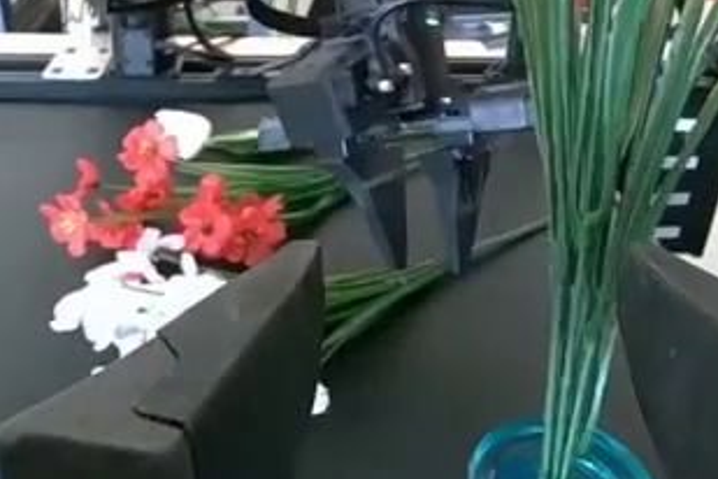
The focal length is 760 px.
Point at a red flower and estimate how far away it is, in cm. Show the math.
Position in the image: (68, 217)
Opposite edges: (57, 196), (83, 253)
Apparent size = sqrt((83 - 57)^2 + (253 - 196)^2) = 63 px
Real size ≈ 3.6 cm
Depth = focal length * real size / apparent size = 760 * 3.6 / 63 = 43.4 cm
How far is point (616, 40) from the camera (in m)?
0.14
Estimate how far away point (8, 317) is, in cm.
41.7
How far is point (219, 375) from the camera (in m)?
0.07
